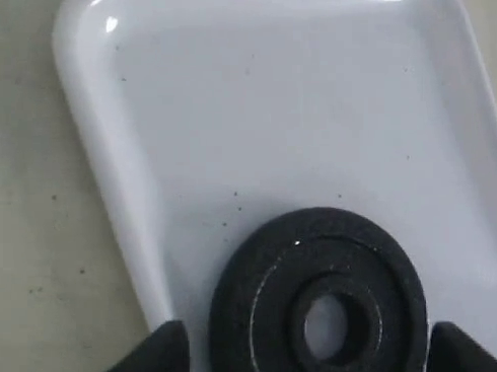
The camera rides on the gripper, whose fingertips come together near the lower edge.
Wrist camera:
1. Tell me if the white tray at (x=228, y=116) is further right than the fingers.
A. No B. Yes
A. No
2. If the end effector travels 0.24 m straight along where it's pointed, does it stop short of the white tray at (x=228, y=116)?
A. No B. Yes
A. No
